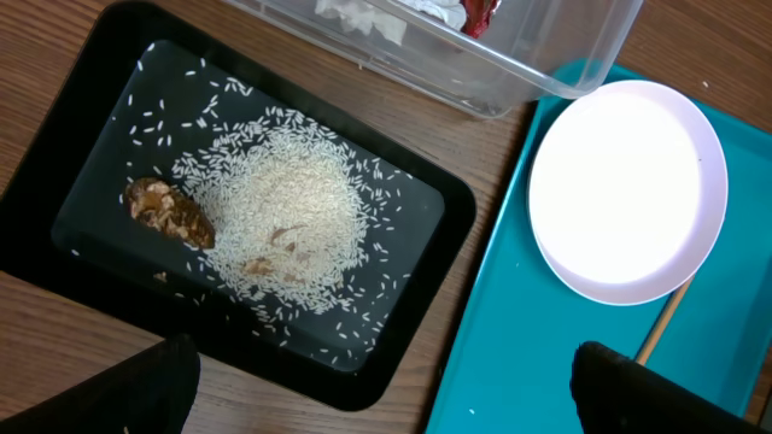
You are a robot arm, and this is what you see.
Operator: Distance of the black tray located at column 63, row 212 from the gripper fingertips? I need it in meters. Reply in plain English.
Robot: The black tray is located 0.286 m from the end effector's fingertips.
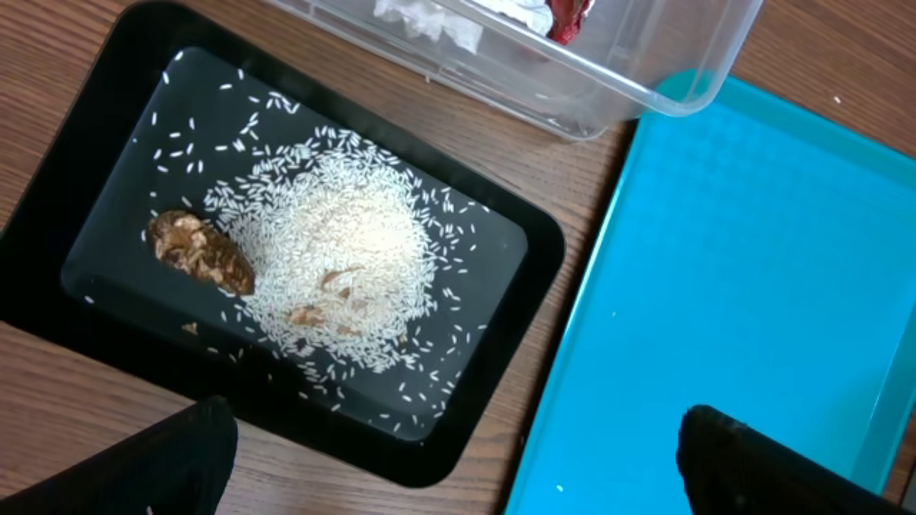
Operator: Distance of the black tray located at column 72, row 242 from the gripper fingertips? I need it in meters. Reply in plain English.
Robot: The black tray located at column 72, row 242 is located 0.285 m from the end effector's fingertips.
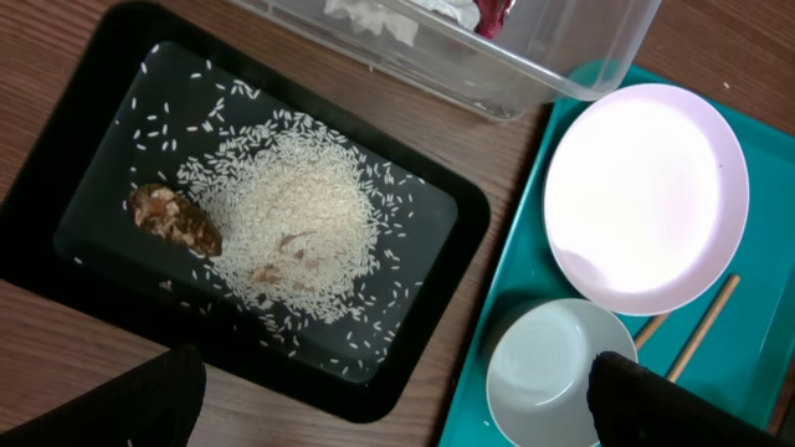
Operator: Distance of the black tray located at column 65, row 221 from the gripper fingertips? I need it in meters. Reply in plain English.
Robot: The black tray is located 0.286 m from the end effector's fingertips.
